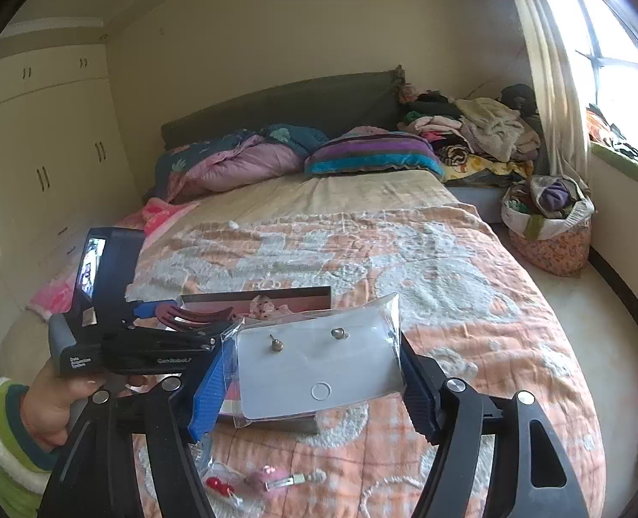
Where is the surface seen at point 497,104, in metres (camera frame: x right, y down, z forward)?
(1.209, -1.053, 1.226)

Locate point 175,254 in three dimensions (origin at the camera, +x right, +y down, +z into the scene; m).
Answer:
(-0.439, -0.017, 0.717)

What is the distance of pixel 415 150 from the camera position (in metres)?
1.066

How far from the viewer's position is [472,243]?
51.1 cm

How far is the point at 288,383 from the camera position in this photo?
0.092 meters

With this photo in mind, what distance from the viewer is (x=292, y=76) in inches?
70.77

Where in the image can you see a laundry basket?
(550, 226)

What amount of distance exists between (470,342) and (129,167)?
330.9 centimetres

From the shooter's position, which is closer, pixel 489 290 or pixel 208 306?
pixel 489 290

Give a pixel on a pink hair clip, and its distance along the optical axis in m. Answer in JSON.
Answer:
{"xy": [273, 481], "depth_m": 0.176}

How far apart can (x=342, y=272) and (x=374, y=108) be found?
169.6cm

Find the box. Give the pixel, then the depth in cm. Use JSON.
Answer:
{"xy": [303, 293], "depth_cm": 42.2}

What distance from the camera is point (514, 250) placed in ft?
3.774

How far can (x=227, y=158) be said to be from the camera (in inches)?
50.34

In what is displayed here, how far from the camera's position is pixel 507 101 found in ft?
3.987

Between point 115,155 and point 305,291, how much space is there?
9.777 ft

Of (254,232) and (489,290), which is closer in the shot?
(489,290)

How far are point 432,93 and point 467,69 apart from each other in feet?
1.595

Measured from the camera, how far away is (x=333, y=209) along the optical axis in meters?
0.804

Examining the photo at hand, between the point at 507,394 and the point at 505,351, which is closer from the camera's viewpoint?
the point at 507,394
